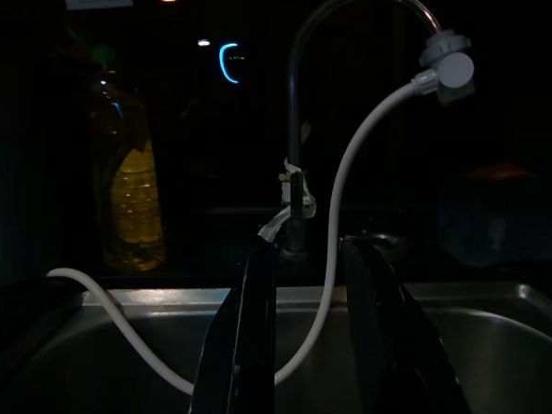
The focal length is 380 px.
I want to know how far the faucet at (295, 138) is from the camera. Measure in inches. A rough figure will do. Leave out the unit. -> 17
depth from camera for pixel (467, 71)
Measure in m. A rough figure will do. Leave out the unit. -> 0.31
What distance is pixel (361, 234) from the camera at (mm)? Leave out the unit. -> 505
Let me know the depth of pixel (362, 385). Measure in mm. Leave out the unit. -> 77
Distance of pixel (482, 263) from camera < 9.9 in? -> No.
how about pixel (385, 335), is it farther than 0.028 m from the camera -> Yes.
